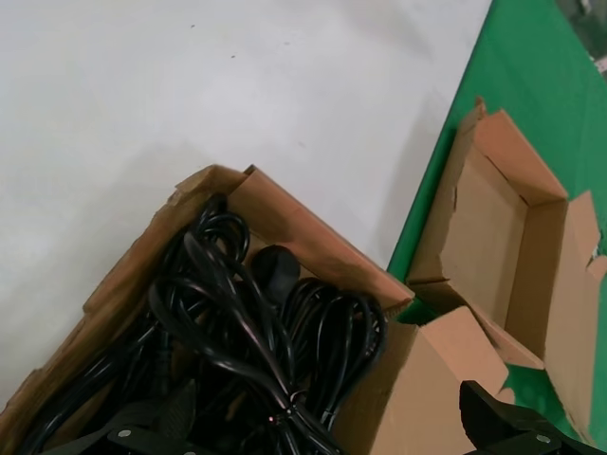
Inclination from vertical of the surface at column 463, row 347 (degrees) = 61
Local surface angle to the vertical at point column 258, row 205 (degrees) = 16
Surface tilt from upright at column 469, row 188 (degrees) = 88
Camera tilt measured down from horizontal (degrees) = 57
